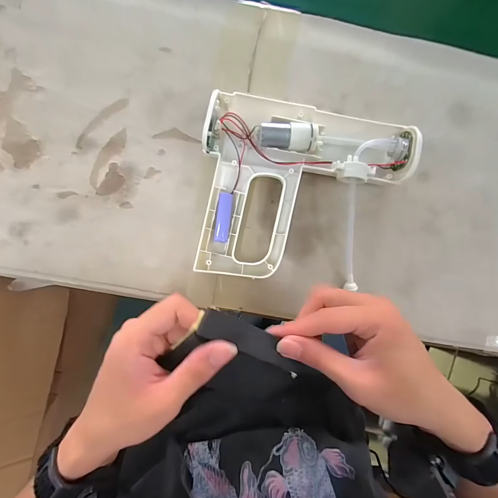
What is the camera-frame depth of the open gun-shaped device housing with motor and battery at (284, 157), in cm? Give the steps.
Edges: (201, 134), (419, 161)
True size parallel to the image plane: about 22.8 cm
Size in pixels = sqrt((419 - 201)^2 + (161 - 134)^2) = 220 px
Focal length: about 280 px
Distance = focal length * true size / size in pixels = 280 * 22.8 / 220 = 29.0 cm
